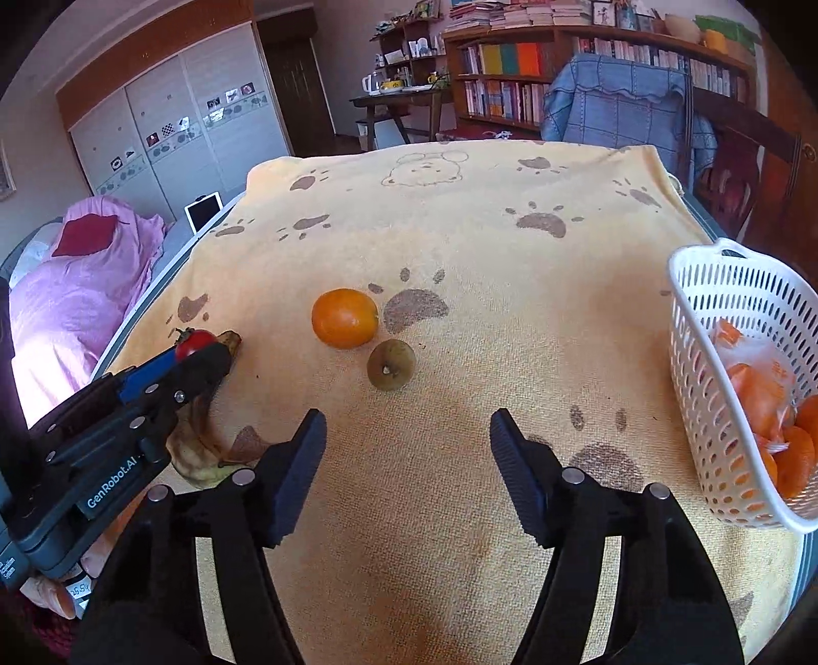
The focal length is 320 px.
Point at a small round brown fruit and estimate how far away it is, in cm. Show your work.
Pixel: (390, 366)
Opposite edges: (379, 389), (403, 341)
Apparent size = sqrt((403 - 379)^2 + (389 - 341)^2) = 54 px
Real size ≈ 2.9 cm
Distance from the camera = focal length * real size / apparent size = 320 * 2.9 / 54 = 17.2 cm
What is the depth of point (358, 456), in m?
0.155
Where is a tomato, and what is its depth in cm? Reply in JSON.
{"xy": [191, 340], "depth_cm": 13.6}
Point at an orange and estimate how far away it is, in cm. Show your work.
Pixel: (345, 315)
Opposite edges: (311, 318), (378, 318)
Apparent size = 378 - 311 = 67 px
Real size ≈ 4.1 cm
Distance from the camera = focal length * real size / apparent size = 320 * 4.1 / 67 = 19.6 cm
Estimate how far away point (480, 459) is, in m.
0.144
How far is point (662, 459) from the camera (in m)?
0.116
